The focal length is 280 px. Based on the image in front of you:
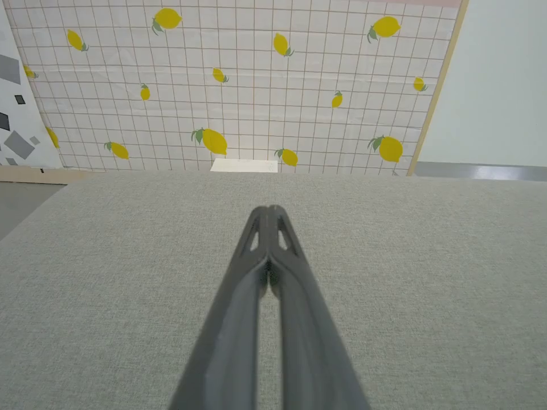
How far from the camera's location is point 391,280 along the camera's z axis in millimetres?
263

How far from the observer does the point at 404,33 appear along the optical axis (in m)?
0.739

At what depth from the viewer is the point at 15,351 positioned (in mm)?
194

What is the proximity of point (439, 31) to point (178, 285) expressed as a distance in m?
0.899

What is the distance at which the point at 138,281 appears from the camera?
0.250m

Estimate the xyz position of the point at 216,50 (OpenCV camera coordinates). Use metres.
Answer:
(-0.160, -0.434, 0.753)

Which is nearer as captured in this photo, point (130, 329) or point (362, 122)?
point (130, 329)

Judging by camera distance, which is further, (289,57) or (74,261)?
(289,57)

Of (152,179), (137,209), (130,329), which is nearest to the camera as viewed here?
(130,329)

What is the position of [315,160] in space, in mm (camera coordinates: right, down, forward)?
(140, -153, 953)

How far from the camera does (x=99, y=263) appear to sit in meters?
0.267

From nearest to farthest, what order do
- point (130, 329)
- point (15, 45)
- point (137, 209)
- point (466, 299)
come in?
1. point (130, 329)
2. point (466, 299)
3. point (137, 209)
4. point (15, 45)

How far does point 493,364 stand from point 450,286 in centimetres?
6.9

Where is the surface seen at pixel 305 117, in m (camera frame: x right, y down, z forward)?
(0.097, -0.277, 0.866)

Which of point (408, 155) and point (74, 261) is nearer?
point (74, 261)

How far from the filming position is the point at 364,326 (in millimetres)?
225

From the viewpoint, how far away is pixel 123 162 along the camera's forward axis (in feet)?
3.098

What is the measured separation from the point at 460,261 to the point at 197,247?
0.872 feet

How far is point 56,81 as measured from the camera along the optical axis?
0.783m

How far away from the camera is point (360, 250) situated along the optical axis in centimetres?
29.2

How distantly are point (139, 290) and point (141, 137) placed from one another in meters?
0.791

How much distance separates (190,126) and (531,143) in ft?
4.310

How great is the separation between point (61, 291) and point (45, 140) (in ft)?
3.068
